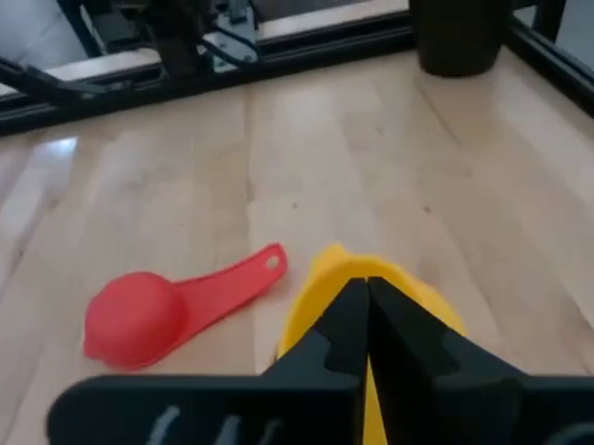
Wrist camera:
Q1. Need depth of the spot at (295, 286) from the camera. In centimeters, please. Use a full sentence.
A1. In camera coordinates, the spot at (295, 286) has a depth of 26.6 cm.

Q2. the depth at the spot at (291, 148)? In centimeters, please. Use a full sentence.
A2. Along the camera's viewing axis, the spot at (291, 148) is 37.2 cm out.

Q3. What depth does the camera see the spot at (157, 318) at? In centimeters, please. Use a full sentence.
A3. The spot at (157, 318) lies at roughly 24.3 cm from the camera.

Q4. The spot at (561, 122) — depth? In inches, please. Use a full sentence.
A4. The spot at (561, 122) is at a depth of 12.9 in.

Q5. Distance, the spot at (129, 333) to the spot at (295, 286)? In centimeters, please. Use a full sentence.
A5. The distance from the spot at (129, 333) to the spot at (295, 286) is 10.2 cm.

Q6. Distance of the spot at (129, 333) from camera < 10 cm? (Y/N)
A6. N

